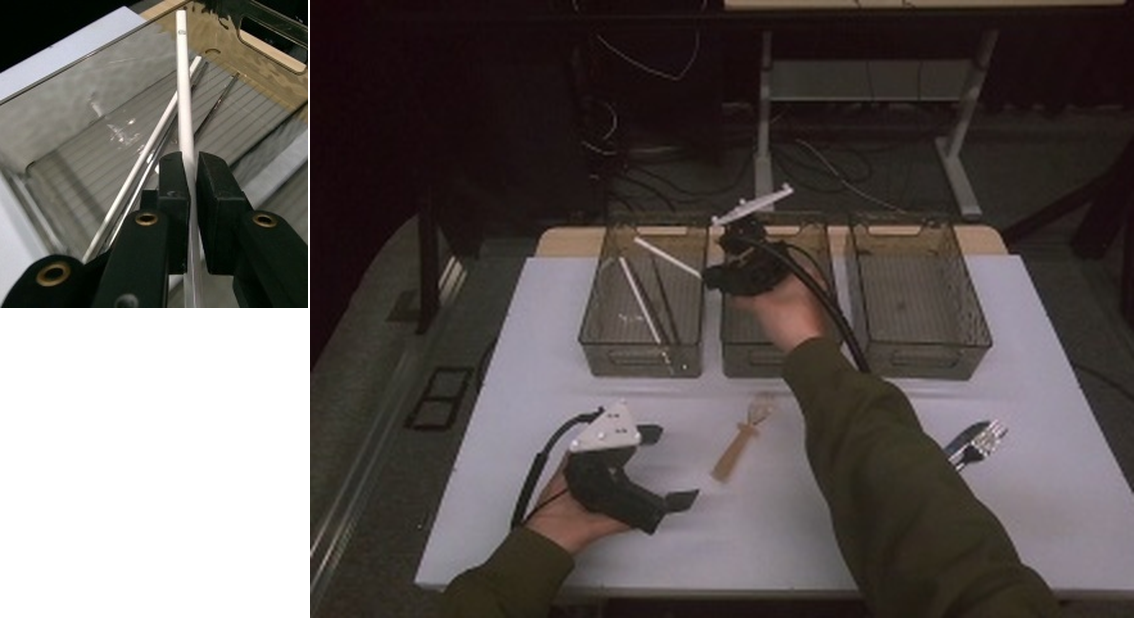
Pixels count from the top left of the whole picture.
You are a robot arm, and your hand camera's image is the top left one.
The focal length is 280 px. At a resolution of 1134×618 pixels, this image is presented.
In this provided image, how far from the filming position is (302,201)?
0.228 m

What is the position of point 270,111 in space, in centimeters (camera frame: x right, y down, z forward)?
(11.8, -4.4, 28.0)

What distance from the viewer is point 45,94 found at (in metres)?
0.233

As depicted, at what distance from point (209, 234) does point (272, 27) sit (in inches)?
9.63

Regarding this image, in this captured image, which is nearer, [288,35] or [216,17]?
[288,35]

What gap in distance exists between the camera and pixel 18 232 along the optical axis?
0.238 m

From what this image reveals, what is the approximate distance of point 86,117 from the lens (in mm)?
279

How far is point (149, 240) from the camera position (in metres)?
0.061

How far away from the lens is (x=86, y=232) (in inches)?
9.10

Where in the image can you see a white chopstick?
[184, 96]

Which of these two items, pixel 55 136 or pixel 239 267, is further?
pixel 55 136

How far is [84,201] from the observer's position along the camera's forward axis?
0.246 metres

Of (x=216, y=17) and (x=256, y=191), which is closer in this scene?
(x=256, y=191)

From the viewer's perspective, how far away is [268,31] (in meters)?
0.275

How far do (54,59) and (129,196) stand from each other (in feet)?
0.705

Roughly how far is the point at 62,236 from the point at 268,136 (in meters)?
0.176

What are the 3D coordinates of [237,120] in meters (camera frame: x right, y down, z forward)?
(0.084, -0.034, 0.277)

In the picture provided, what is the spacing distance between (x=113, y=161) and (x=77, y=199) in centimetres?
4.7
